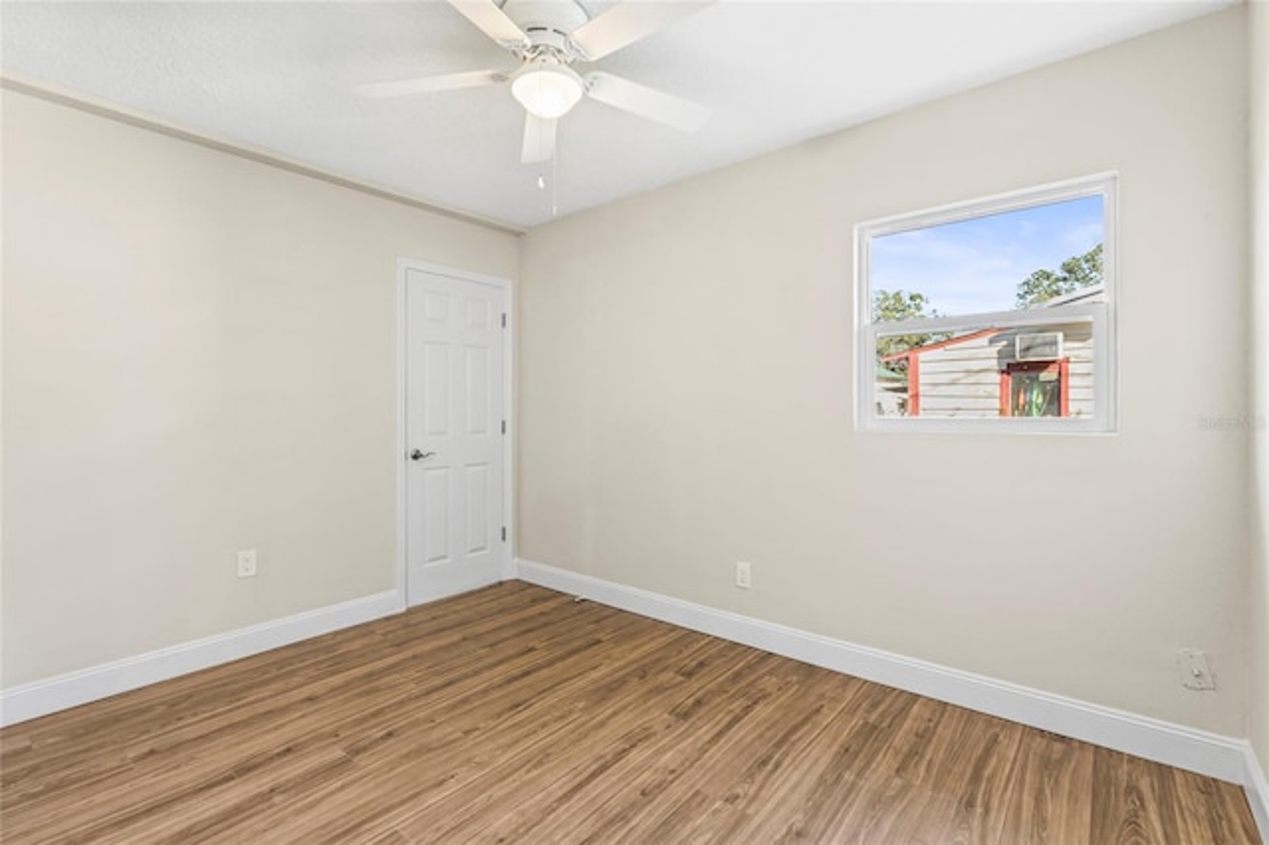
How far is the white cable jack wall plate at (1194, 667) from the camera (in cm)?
200.0
